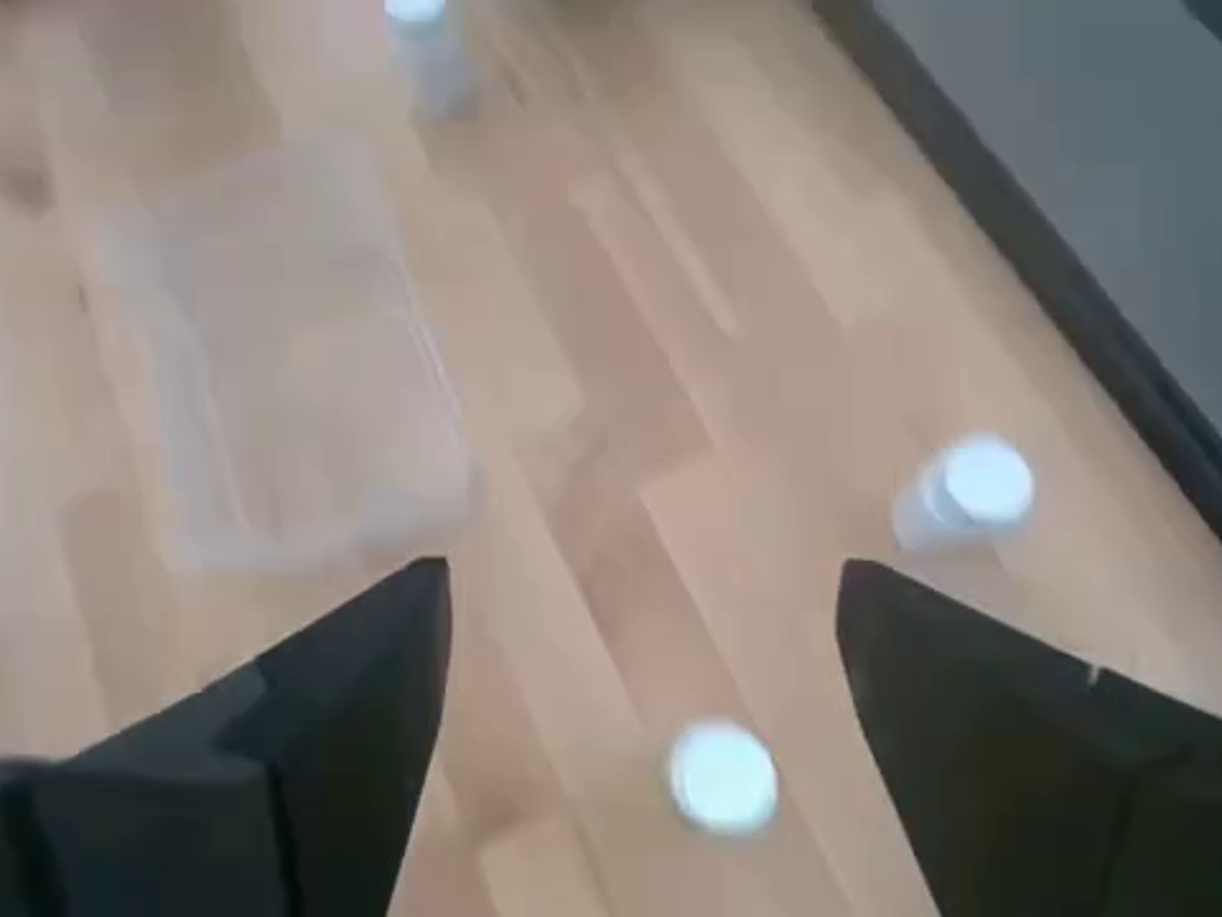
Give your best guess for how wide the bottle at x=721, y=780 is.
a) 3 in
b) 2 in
b
